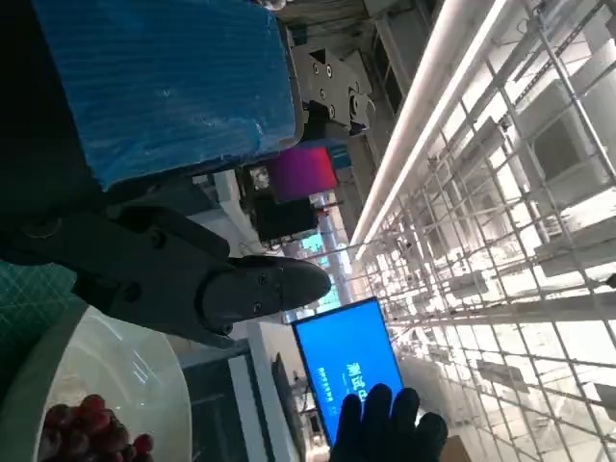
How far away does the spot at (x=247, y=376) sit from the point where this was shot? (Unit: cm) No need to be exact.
142
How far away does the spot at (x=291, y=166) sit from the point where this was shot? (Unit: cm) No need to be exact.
281
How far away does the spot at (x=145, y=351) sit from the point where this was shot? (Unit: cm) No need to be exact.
42
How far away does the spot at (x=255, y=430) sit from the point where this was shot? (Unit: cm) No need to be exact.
136
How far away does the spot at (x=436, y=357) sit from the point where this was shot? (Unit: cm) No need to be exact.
597
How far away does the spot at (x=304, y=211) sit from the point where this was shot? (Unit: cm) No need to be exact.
283
